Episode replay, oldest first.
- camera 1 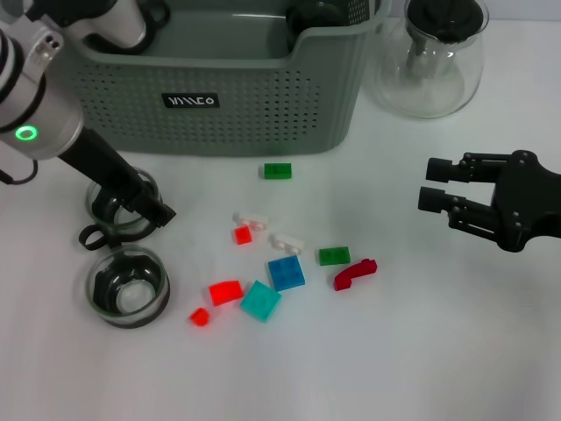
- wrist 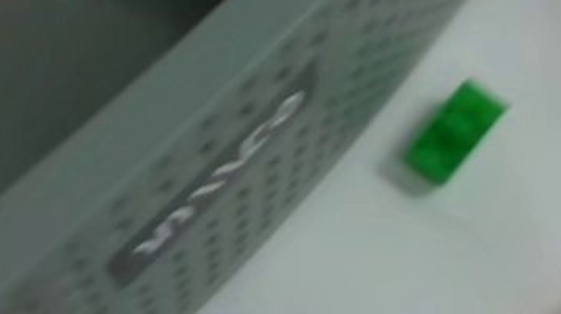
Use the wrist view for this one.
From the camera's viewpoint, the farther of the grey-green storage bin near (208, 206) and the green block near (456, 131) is the green block.
